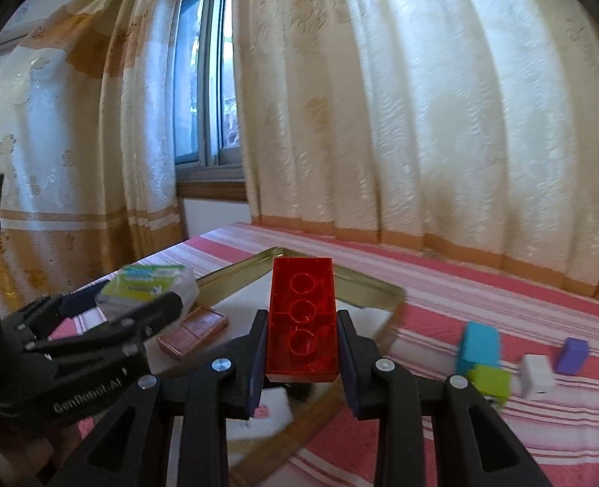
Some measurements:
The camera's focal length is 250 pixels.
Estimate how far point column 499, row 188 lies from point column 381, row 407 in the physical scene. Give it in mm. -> Around 407 mm.
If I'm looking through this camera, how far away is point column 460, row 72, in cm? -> Around 26.9 cm.
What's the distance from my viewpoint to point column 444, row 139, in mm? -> Around 351 mm.
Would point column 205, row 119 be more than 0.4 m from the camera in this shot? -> Yes.
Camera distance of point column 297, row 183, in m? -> Around 0.527 m.
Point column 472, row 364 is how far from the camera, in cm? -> Around 15.8 cm.
